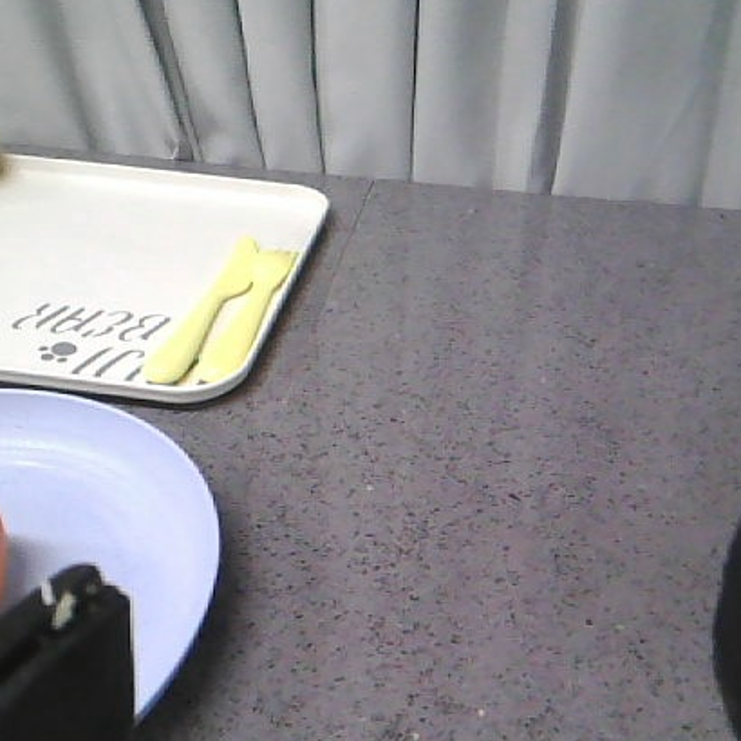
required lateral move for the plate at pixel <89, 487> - left
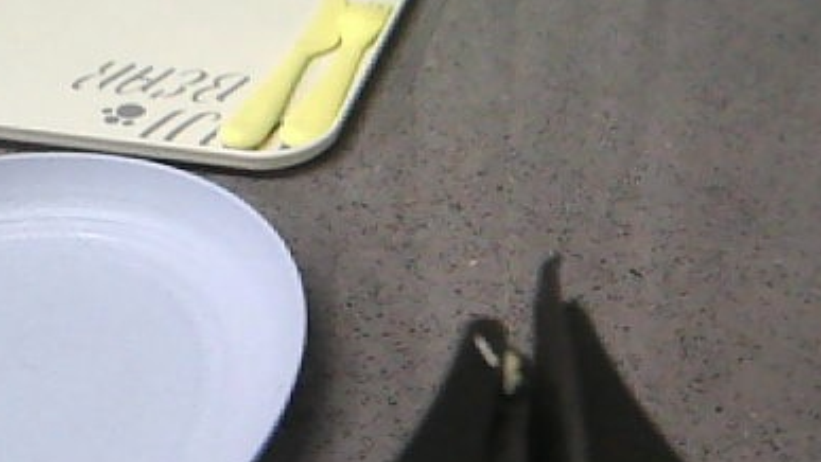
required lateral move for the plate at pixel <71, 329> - left
